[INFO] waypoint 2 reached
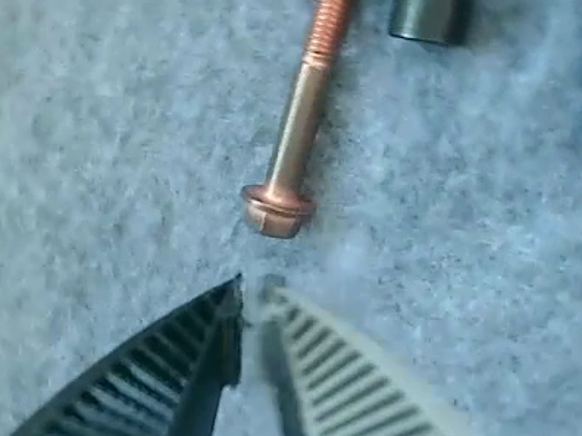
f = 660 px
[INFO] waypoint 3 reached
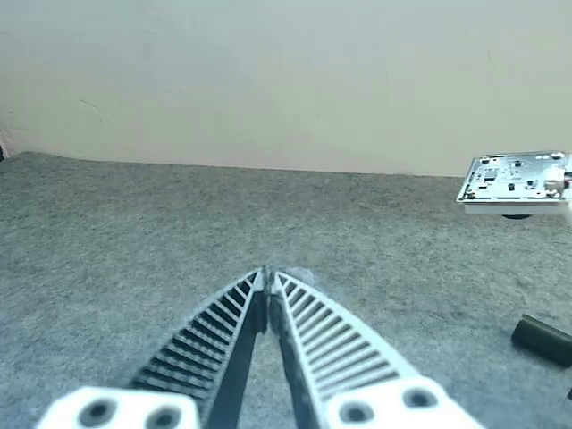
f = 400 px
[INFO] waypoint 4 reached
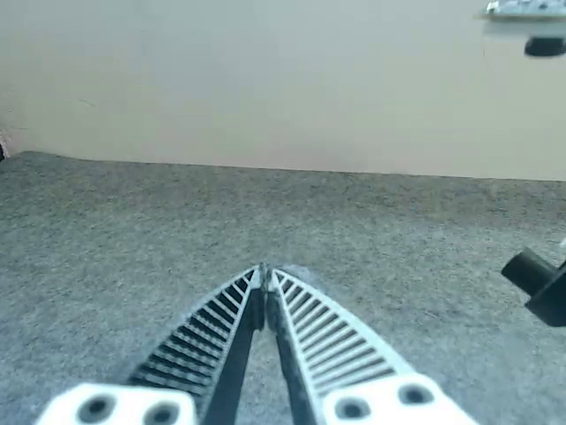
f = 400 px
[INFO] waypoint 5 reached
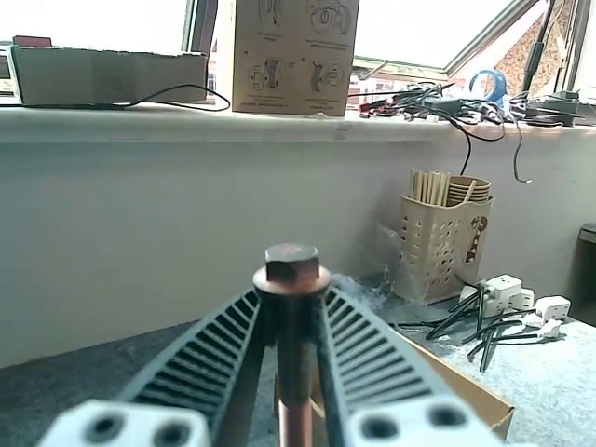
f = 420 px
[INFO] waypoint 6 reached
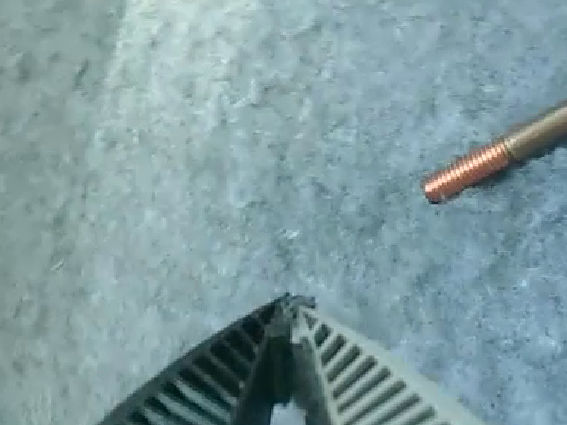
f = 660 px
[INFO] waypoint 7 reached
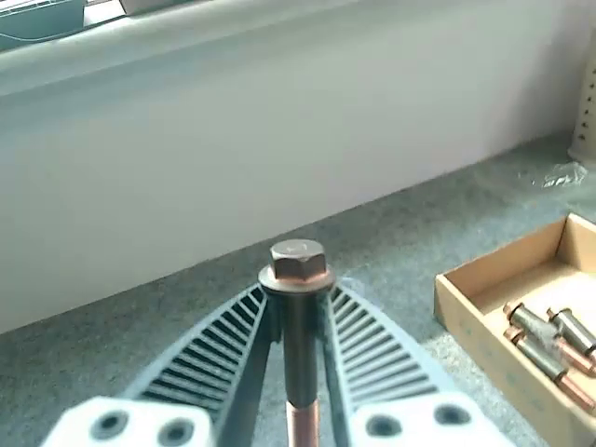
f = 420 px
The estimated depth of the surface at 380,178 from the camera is 548 millimetres.
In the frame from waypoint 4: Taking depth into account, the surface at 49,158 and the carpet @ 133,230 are 243 millimetres apart.
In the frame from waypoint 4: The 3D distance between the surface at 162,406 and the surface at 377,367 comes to 42 millimetres.
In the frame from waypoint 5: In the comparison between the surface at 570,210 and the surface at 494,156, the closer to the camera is the surface at 494,156.
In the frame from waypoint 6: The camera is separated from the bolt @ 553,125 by 180 millimetres.
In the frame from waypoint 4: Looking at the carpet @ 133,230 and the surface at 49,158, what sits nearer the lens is the carpet @ 133,230.
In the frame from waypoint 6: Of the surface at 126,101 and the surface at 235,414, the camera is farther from the surface at 126,101.
